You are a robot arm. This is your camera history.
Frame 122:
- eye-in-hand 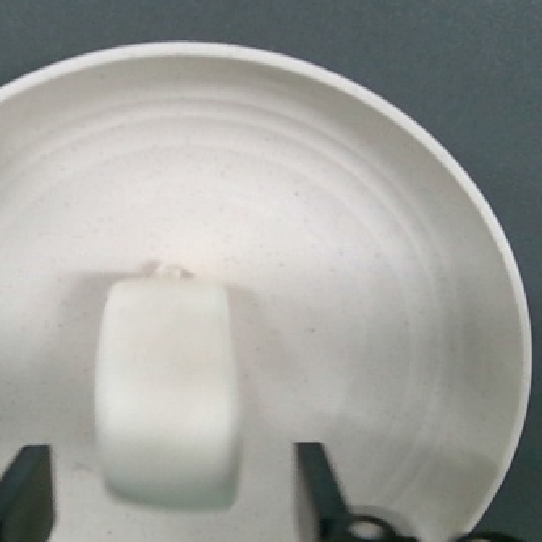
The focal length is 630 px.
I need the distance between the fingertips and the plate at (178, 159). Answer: 93 mm
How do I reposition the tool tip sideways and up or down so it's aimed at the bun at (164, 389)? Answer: left: 3 mm, up: 29 mm
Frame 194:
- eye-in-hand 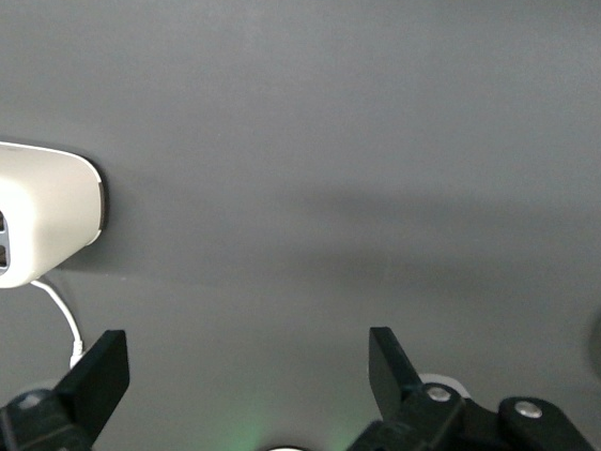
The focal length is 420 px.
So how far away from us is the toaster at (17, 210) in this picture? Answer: 423 mm
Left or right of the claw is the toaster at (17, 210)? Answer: left
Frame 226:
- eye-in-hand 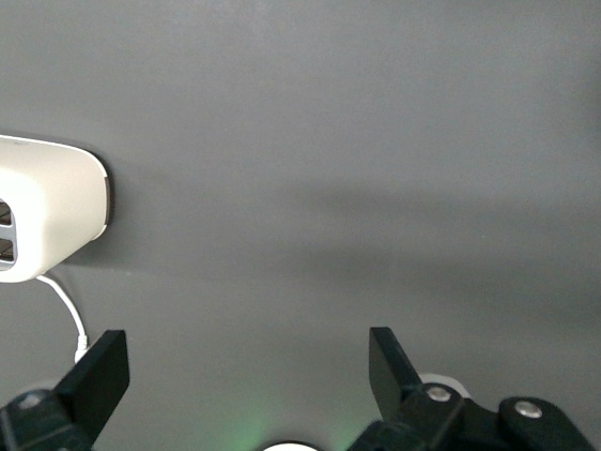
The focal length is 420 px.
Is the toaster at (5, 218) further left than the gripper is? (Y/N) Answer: Y
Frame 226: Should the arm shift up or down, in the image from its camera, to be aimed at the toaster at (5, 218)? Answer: up
